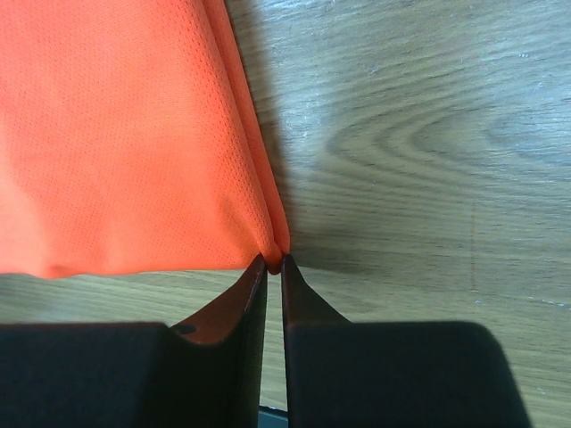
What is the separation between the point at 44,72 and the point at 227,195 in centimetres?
8.5

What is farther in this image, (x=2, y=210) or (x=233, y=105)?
(x=2, y=210)

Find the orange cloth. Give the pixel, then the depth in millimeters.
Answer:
(134, 134), 134 millimeters

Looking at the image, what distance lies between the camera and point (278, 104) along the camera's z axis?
0.379ft

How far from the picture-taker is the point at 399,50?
9.5 cm

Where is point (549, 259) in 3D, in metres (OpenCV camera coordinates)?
(0.086, 0.014, 0.114)

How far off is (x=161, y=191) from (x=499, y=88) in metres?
0.123

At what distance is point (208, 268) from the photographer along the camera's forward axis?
6.32 inches

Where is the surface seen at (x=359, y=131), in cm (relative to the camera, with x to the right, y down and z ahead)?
(2.3, -2.7, 11.1)

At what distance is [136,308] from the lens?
0.225 meters

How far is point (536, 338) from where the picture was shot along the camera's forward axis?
133 millimetres

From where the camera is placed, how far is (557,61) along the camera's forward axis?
8.5cm

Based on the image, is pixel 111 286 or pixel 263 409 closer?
pixel 111 286

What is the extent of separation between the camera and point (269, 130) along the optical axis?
122 mm

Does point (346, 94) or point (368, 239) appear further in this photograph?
point (368, 239)

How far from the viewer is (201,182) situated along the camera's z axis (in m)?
0.133

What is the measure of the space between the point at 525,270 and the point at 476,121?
57 millimetres

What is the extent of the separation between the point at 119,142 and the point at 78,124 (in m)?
0.020
